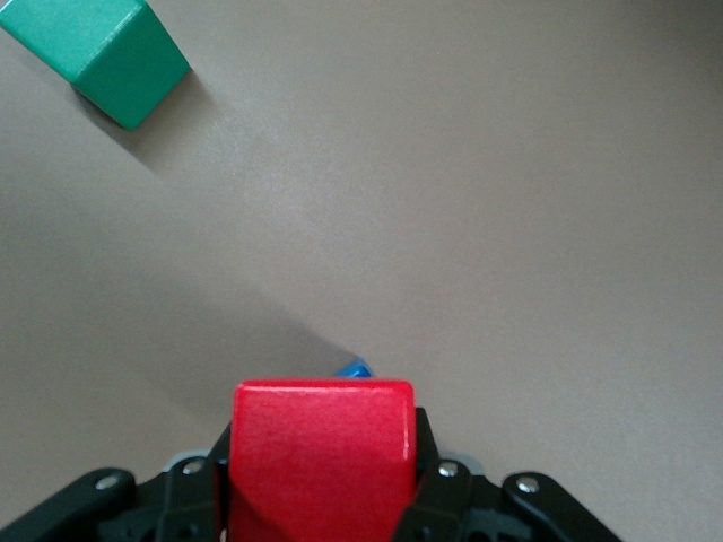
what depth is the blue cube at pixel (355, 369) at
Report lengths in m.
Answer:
0.211 m.
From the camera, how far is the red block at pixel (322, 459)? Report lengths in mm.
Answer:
121 mm.
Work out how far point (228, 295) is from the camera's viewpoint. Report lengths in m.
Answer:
0.225 m.
